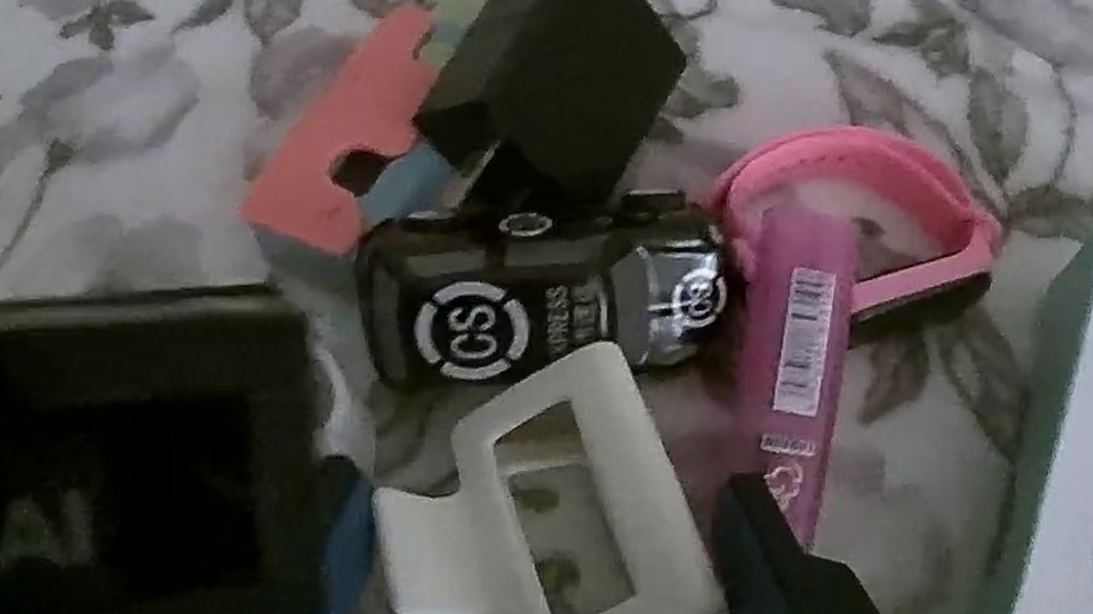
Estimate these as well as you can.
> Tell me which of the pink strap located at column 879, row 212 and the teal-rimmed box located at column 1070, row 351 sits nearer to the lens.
teal-rimmed box
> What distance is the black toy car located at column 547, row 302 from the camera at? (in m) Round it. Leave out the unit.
0.14
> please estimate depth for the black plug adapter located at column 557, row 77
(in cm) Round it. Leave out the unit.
15
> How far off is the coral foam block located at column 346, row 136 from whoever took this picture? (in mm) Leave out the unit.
168
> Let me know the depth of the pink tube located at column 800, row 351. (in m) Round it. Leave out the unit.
0.14
